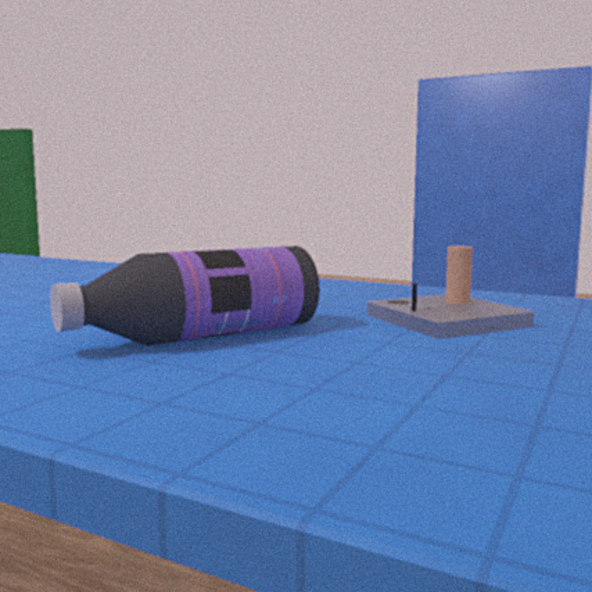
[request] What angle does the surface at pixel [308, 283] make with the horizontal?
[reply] 79 deg
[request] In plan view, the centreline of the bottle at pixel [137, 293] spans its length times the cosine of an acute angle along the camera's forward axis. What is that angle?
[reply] 56 deg
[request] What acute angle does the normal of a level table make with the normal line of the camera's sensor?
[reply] 80 deg
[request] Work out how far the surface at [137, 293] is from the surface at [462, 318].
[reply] 9.2 inches
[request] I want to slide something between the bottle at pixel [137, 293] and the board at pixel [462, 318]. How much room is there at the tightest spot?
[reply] 2.6 inches
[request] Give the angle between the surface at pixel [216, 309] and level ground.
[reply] 78 deg
